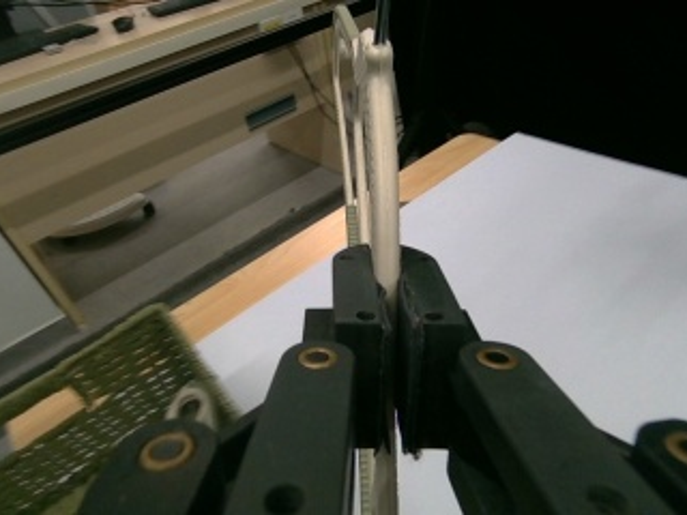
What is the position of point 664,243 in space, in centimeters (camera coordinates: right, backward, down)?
(35.6, -52.2, -1.5)

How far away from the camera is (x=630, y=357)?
0.420 metres

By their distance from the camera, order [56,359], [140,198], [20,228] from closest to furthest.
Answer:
1. [20,228]
2. [56,359]
3. [140,198]

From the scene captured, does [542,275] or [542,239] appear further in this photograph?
[542,239]

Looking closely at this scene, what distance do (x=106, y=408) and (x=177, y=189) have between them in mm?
1800

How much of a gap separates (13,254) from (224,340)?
107.9cm

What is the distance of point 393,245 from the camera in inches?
3.66

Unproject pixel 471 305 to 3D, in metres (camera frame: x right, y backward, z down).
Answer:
(0.135, -0.495, 0.051)

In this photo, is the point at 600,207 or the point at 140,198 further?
the point at 140,198

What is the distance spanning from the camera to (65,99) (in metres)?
1.180

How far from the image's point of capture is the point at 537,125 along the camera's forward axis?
1.282m

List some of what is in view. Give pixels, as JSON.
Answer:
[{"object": "hanger", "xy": [381, 140]}]

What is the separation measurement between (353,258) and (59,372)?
34.4 centimetres

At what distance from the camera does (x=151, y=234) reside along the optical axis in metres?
1.811

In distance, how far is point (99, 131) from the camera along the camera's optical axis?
1301mm

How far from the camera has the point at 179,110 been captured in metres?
1.422

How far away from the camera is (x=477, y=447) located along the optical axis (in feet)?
0.226

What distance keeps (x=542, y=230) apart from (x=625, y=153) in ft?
2.376
